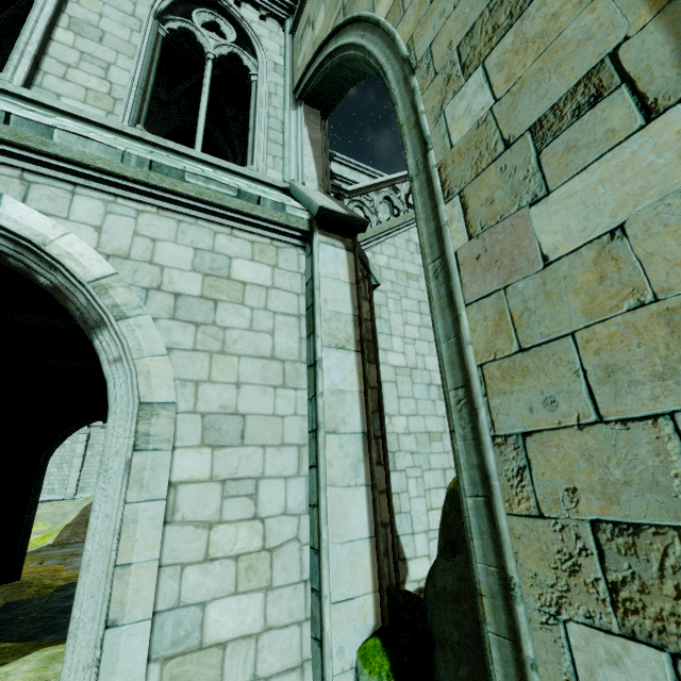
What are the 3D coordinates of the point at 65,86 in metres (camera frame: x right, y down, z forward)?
(-3.88, -3.58, 4.80)

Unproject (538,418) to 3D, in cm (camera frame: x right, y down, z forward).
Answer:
(100, 40, 172)

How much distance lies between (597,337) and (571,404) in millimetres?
328

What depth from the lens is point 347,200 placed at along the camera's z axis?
25.4 ft

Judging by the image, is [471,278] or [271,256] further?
[271,256]

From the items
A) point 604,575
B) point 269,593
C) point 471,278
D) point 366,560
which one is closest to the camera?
point 604,575

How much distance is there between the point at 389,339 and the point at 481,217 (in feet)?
16.0

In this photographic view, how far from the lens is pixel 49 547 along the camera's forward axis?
16.2 metres

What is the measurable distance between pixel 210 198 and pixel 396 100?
242cm

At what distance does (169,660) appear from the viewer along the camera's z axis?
2.80m

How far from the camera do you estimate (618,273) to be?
1499 millimetres

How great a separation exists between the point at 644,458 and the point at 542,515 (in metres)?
0.54

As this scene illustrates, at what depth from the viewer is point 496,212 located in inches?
83.4

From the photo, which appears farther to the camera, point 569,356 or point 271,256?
point 271,256

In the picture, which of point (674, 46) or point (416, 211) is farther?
point (416, 211)

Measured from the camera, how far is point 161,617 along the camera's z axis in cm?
287

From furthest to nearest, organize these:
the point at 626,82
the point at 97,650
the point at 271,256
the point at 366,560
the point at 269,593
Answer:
1. the point at 271,256
2. the point at 366,560
3. the point at 269,593
4. the point at 97,650
5. the point at 626,82

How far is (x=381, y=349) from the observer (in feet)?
22.4

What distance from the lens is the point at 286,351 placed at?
4.26 m

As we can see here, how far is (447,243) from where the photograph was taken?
2434mm

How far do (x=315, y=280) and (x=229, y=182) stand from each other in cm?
179

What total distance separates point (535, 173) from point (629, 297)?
0.89 m

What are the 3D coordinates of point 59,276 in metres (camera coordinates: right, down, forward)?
(-2.79, -0.64, 3.38)
